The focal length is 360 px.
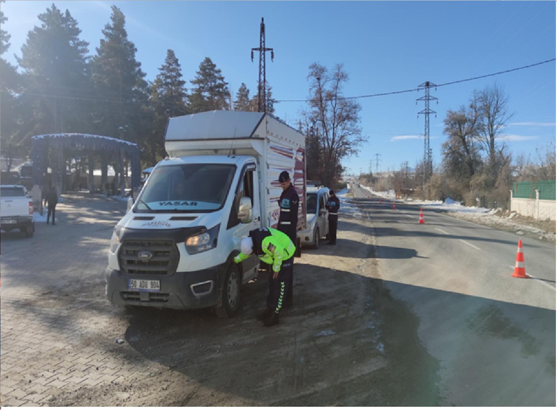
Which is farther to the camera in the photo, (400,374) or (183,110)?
(183,110)

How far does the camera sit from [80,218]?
20.9 meters

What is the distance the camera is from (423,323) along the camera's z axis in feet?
17.7

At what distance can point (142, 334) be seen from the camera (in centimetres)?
498

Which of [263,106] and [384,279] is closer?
[384,279]

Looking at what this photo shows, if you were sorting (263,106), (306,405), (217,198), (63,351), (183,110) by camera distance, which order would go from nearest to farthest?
(306,405) < (63,351) < (217,198) < (263,106) < (183,110)

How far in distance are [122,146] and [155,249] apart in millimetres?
23500

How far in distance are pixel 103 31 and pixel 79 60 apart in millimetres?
7434

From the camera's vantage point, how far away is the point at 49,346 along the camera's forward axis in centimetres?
455

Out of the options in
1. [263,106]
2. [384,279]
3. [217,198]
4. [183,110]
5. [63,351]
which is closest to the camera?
[63,351]

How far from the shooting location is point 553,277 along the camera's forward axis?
820 cm

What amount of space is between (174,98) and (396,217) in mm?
29856

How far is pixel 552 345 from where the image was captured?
4.65 m

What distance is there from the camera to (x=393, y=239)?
14461 millimetres

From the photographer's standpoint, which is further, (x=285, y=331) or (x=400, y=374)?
(x=285, y=331)

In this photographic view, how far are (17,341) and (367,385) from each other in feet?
14.5

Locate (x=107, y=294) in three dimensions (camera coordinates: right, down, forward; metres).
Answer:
(-2.38, 1.25, 5.04)

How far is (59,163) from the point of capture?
111 feet

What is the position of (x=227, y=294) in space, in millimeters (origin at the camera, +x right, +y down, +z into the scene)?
(-752, 1311, 5320)

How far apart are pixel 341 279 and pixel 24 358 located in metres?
5.76

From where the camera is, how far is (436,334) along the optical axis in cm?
499

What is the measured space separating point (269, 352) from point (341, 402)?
49.7 inches

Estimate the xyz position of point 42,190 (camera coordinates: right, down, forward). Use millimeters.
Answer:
(-15425, -927, 23656)
